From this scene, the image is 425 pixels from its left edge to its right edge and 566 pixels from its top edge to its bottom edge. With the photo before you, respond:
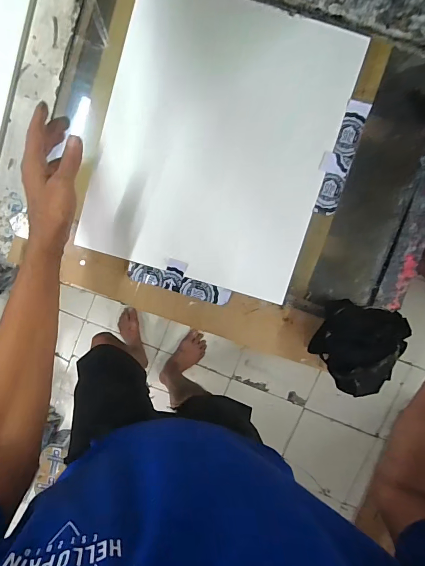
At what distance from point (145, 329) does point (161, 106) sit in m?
0.927

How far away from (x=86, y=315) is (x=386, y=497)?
1.157m

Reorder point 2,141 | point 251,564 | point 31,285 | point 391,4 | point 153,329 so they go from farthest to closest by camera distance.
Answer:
point 153,329 → point 2,141 → point 31,285 → point 251,564 → point 391,4

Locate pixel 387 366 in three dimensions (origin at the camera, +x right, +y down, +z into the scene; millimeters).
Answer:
(216, 110, 479)

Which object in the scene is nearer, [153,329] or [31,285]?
[31,285]

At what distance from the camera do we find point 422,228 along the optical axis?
22.49 inches

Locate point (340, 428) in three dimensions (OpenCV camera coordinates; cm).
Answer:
(49.1, 58.7, 144.9)

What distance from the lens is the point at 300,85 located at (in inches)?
21.54

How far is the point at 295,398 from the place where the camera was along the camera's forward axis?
54.56 inches

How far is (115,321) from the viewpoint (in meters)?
1.307

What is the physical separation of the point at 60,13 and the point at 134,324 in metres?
0.928

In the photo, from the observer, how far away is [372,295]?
56.7cm

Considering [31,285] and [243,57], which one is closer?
[31,285]

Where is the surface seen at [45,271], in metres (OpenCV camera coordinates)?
(-0.190, -0.011, 0.379)

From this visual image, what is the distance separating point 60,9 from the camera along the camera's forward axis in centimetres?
51.3

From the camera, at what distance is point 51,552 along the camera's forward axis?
0.193 metres

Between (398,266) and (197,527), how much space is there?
18.65 inches

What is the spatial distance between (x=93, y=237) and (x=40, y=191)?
0.143 m

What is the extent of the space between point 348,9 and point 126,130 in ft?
1.505

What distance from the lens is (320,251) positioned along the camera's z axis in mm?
592

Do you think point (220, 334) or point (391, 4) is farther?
point (220, 334)

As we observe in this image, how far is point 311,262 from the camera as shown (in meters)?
0.595

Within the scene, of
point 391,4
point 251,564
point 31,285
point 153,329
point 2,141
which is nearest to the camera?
point 391,4
